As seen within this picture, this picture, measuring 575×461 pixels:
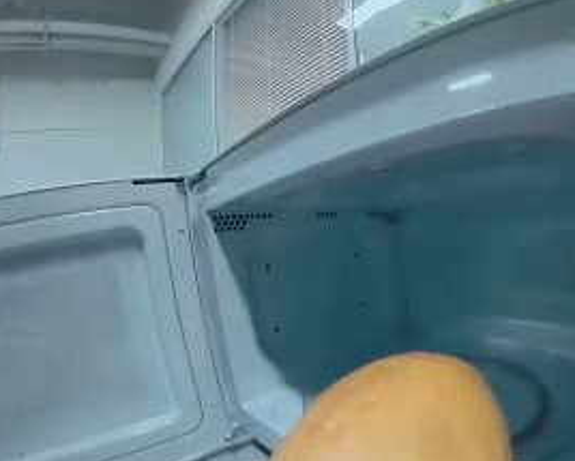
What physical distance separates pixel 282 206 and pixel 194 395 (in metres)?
0.184

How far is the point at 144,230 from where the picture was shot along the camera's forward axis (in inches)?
10.52

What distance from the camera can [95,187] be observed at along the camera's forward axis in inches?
10.03

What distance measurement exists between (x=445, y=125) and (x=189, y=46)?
2.630 meters

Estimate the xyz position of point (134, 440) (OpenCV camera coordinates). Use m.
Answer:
(-0.140, 0.165, 0.239)

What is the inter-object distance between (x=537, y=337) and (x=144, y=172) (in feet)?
9.989

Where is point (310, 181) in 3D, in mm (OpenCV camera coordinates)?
(12, -27, 183)

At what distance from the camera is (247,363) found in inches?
11.25

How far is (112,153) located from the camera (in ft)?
9.115

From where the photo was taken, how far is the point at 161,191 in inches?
10.80

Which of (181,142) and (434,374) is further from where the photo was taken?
(181,142)

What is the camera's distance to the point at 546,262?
0.880 ft

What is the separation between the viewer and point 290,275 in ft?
1.073

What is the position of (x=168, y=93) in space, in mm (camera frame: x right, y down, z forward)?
(-989, -1121, 2736)

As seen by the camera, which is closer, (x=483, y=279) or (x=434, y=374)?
(x=434, y=374)

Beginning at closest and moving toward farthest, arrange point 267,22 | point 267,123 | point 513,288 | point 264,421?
point 267,123, point 264,421, point 513,288, point 267,22

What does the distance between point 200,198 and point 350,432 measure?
250 millimetres

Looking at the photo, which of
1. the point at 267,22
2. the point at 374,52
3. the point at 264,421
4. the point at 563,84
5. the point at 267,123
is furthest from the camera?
the point at 267,22

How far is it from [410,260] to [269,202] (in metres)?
0.226

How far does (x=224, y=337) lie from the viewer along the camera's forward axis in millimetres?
280

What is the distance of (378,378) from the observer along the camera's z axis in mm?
77

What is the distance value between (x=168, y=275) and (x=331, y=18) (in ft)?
4.092

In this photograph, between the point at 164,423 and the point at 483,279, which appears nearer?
the point at 164,423
